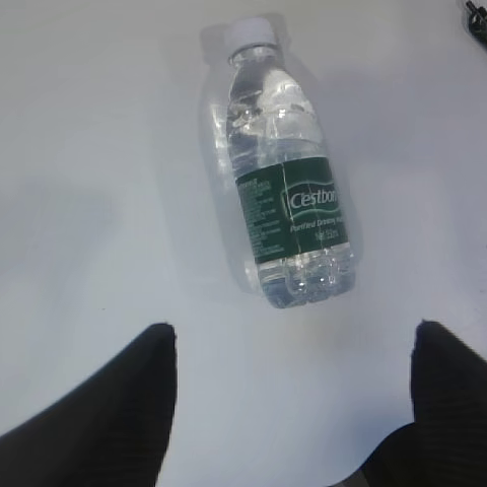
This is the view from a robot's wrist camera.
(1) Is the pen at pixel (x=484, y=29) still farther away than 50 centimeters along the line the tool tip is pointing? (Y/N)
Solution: N
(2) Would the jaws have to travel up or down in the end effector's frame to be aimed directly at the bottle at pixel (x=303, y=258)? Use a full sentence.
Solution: To aim directly at the bottle at pixel (x=303, y=258), the end effector must shift, in its own frame, down.
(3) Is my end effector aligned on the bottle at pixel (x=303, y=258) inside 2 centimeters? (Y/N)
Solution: N
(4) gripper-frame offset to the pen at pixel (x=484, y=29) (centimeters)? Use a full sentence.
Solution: Measured from the fingertips in the gripper's frame, the pen at pixel (x=484, y=29) lies 13.5 centimeters right, 7.5 centimeters up and 27.7 centimeters forward.
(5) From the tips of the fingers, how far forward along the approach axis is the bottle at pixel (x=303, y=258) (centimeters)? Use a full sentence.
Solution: Along where the gripper points, the separation between its tips and the bottle at pixel (x=303, y=258) is 15.6 centimeters.
